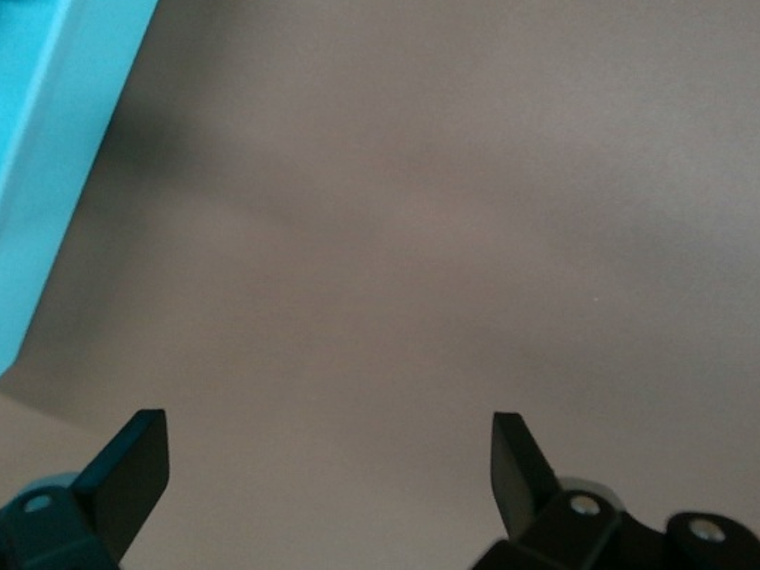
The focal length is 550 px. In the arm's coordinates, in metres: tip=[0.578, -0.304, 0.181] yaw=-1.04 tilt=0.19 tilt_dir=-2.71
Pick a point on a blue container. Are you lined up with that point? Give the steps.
Blue container: pixel (10, 101)
Spot straight below the gripper: (352, 255)
Gap right in the image ≈ -0.198 m
Gap up in the image ≈ 0.095 m
Image right, in the arm's axes = (cos(yaw), sin(yaw)) = (cos(-1.04), sin(-1.04)) = (0.506, -0.862)
Image up, in the arm's axes = (-sin(yaw), cos(yaw)) = (0.862, 0.506)
Move = gap right × image right + gap up × image up = -0.198 × (0.506, -0.862) + 0.095 × (0.862, 0.506) = (-0.018, 0.219) m
Target = tip + move = (0.578, -0.304) + (-0.018, 0.219) = (0.560, -0.085) m
Distance to move = √((-0.018)² + 0.219²) = 0.220 m
Lined up (within 0.02 m)? 0.220 ≥ 0.02, so no
